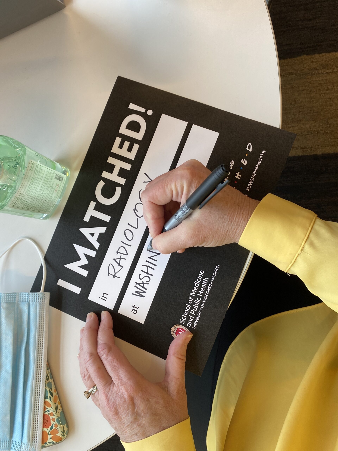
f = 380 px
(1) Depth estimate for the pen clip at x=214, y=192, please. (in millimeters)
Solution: About 352 mm.
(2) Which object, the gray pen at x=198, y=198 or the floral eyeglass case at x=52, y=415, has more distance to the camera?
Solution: The floral eyeglass case.
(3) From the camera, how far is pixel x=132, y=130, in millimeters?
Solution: About 468 mm.
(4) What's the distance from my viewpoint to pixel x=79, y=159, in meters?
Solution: About 0.475 m.
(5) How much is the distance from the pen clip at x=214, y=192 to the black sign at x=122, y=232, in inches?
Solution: About 6.0 in.
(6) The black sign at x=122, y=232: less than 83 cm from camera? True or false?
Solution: True.
